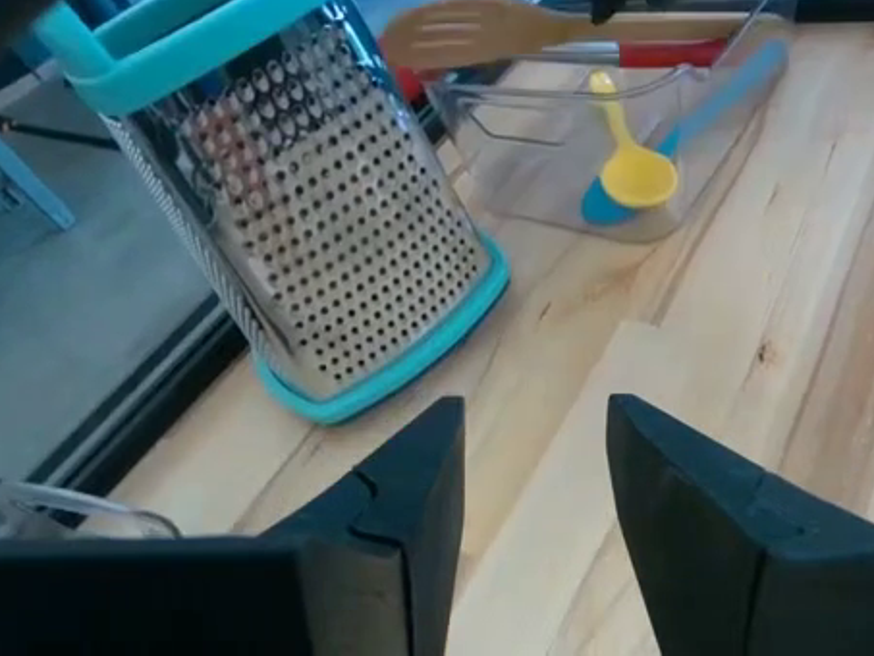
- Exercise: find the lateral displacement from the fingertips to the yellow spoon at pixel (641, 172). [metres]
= right by 0.080
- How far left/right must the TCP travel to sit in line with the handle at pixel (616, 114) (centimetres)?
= right by 6.3
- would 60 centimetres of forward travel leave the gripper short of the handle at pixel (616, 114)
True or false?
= False
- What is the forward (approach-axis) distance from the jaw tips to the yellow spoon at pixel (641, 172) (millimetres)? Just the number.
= 271
